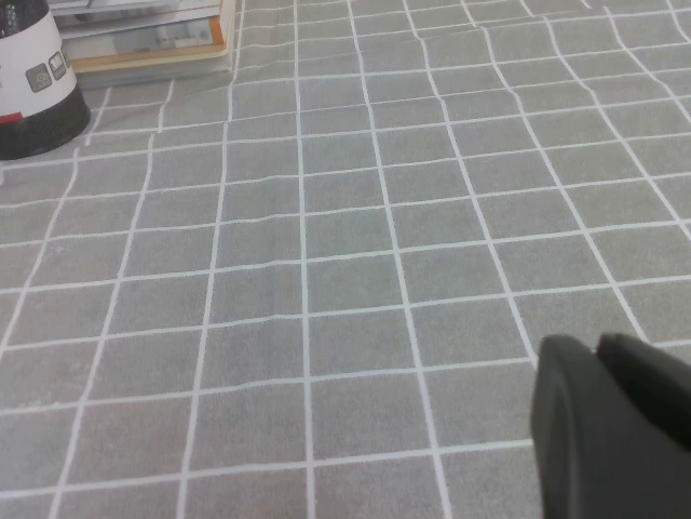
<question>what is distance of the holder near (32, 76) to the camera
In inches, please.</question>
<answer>15.9 in</answer>
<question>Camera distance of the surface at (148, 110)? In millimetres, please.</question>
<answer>460 mm</answer>
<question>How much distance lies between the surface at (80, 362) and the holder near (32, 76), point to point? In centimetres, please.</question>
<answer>20.6 cm</answer>
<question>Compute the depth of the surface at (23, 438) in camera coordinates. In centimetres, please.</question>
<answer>26.9 cm</answer>
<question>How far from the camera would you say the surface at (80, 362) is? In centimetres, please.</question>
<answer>29.6 cm</answer>
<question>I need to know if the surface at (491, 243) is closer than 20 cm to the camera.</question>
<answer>no</answer>
